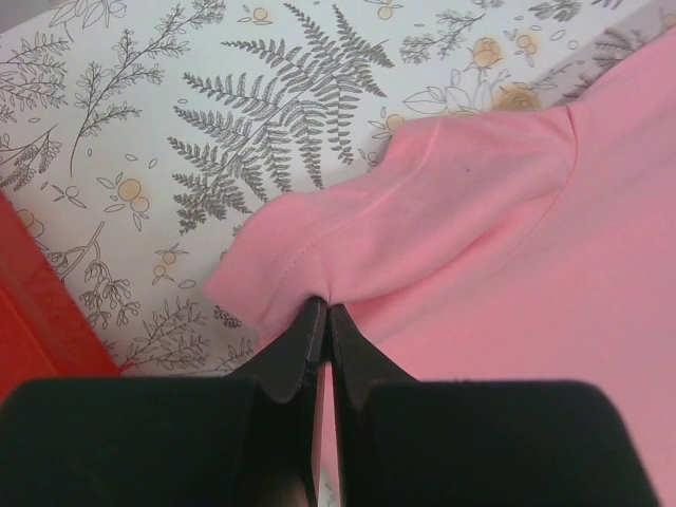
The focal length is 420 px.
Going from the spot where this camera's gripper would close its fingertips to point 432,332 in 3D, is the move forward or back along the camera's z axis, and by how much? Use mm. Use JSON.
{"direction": "forward", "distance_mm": 61}

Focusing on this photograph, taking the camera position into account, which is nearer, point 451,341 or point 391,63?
point 451,341

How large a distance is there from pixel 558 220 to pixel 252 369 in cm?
21.0

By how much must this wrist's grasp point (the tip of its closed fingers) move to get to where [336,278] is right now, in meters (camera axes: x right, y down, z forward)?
(0.004, -0.010, 0.012)

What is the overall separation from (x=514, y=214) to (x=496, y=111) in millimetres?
61

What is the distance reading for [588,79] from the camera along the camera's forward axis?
25.4 cm

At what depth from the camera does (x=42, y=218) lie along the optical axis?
0.222m

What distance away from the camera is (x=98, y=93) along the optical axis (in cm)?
22.6

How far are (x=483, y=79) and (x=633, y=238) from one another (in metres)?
0.126

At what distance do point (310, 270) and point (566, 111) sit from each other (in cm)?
18.4

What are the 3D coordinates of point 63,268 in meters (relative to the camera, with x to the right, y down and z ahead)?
(-0.144, 0.006, 0.222)

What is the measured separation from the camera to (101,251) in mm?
224

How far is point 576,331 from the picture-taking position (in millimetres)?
226

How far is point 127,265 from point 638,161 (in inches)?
11.79

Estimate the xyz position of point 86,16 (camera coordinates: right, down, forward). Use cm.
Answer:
(-13.5, -13.3, 22.6)

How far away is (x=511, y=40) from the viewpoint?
250 mm

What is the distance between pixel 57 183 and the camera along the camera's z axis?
223 mm

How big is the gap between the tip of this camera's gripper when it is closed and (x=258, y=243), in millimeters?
41

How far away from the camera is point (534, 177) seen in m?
0.211

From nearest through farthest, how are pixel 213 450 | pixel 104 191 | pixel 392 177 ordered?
pixel 213 450, pixel 392 177, pixel 104 191

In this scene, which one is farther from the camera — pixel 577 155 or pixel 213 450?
pixel 577 155

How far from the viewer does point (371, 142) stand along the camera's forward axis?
24.0 cm

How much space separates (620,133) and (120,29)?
0.959ft

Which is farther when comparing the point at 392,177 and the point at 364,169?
the point at 364,169

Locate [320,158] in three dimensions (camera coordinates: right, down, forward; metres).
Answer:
(-0.005, -0.056, 0.237)

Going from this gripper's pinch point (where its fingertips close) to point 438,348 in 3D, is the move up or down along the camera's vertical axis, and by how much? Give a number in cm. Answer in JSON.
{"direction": "down", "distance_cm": 2.9}

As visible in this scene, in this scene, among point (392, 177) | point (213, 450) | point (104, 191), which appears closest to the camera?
point (213, 450)
